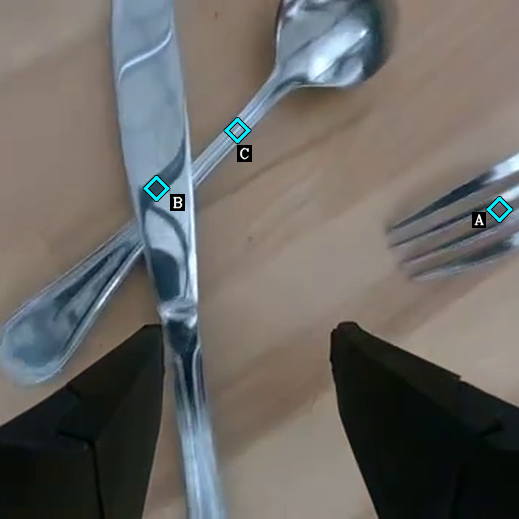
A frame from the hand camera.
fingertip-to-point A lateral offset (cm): 9.0 right
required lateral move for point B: left
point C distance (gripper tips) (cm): 7.3
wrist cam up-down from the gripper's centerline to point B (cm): 2.7 up
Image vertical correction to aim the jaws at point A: up
